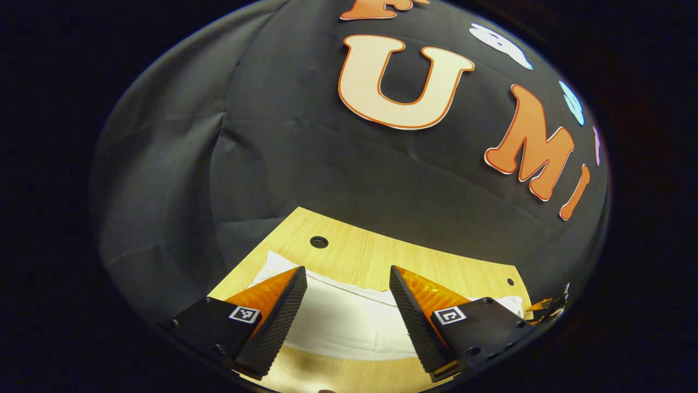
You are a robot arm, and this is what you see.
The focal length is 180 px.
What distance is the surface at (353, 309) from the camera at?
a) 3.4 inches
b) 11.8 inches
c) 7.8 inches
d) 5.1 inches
b)
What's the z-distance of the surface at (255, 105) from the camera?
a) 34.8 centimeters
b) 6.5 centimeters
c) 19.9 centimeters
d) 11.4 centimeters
a)
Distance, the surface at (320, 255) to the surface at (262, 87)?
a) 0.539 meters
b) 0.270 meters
a)
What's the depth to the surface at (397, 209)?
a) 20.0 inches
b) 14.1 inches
a)
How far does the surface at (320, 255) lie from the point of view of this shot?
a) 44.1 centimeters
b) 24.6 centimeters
a)
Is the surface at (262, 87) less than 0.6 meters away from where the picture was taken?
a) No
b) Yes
b)
